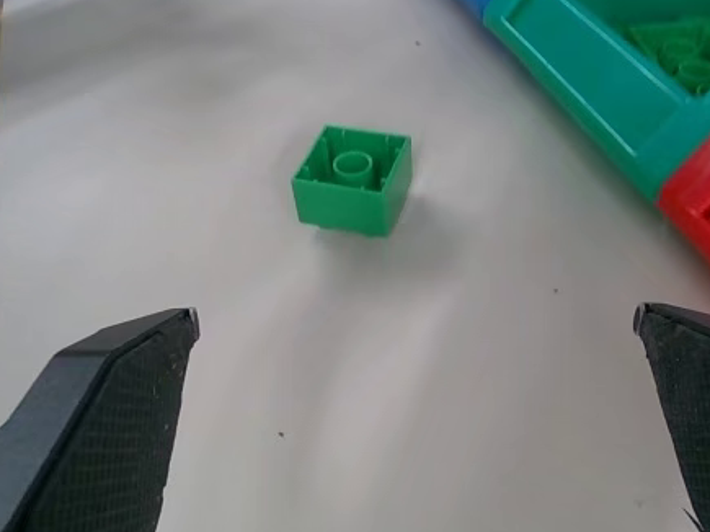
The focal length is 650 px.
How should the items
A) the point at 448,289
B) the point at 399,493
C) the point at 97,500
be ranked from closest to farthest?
the point at 97,500, the point at 399,493, the point at 448,289

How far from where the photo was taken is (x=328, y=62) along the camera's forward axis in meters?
0.309

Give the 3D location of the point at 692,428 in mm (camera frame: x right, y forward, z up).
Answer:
(46, 84, -22)

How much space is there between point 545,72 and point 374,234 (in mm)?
87

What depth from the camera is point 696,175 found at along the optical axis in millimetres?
174

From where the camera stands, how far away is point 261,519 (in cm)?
16.5

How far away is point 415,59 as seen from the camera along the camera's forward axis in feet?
1.009

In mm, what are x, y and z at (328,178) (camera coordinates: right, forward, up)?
(-9, 230, 31)

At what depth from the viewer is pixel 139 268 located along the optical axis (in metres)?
0.233

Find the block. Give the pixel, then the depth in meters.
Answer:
(351,178), 0.213 meters

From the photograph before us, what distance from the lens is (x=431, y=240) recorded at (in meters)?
0.226

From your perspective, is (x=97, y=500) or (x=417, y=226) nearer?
(x=97, y=500)

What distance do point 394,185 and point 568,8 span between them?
0.306 feet

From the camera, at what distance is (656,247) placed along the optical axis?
0.210 m

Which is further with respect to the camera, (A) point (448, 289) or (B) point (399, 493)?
(A) point (448, 289)

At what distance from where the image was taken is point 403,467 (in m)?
0.170

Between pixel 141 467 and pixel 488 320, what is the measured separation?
0.454 feet

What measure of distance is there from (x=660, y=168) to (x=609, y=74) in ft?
0.140
